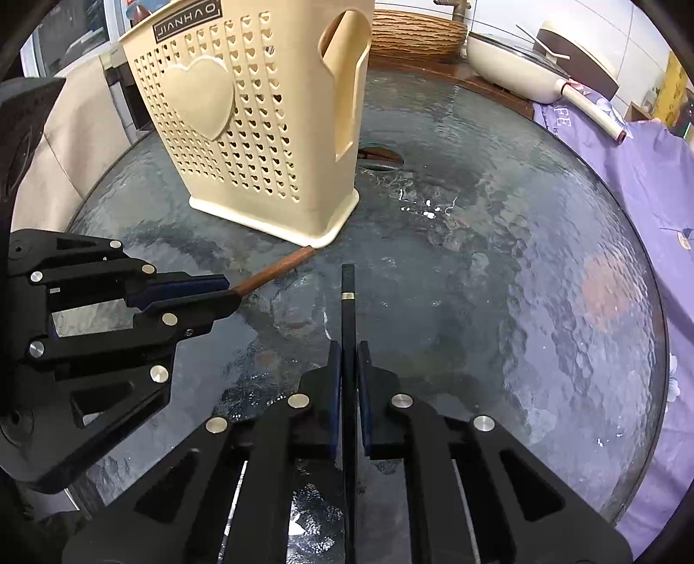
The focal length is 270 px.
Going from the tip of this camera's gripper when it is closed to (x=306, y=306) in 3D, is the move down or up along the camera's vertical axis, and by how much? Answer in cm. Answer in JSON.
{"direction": "up", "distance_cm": 2.2}

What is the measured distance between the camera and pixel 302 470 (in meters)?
0.103

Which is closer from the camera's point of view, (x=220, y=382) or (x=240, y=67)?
(x=240, y=67)

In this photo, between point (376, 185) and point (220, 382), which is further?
point (376, 185)

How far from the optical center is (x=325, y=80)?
0.083 meters

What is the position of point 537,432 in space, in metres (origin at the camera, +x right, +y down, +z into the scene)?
(0.111, 0.088, 0.106)

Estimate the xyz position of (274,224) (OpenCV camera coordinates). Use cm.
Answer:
(-4.7, -3.6, 16.7)

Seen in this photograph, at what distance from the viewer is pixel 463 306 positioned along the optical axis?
0.149 meters

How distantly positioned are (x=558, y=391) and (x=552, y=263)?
103 millimetres

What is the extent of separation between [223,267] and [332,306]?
7.8cm

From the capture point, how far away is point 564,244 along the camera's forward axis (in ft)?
0.593

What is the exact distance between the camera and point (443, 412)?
0.387 feet

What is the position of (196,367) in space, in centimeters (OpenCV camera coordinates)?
(-8.5, 4.9, 12.8)

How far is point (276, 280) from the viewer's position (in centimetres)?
15.8

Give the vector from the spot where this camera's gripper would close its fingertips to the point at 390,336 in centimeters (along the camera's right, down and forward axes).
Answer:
(2.2, -0.7, 1.2)

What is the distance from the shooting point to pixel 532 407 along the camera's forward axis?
11.5cm

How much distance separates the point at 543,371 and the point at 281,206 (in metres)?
0.189

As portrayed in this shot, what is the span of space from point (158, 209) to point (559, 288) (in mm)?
347

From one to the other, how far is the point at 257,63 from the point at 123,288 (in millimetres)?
115

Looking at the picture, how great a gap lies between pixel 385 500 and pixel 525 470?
0.262 ft

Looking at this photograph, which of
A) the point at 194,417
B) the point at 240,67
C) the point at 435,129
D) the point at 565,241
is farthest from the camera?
the point at 435,129

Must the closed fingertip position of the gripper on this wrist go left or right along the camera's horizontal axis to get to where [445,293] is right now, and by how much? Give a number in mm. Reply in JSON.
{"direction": "right", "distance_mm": 58}

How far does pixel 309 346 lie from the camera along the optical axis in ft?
0.450

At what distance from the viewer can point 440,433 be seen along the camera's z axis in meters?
0.064

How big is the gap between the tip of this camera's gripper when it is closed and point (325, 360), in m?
0.013

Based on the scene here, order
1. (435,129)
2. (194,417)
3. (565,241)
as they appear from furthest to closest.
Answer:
1. (435,129)
2. (565,241)
3. (194,417)

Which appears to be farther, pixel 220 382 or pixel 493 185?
pixel 493 185
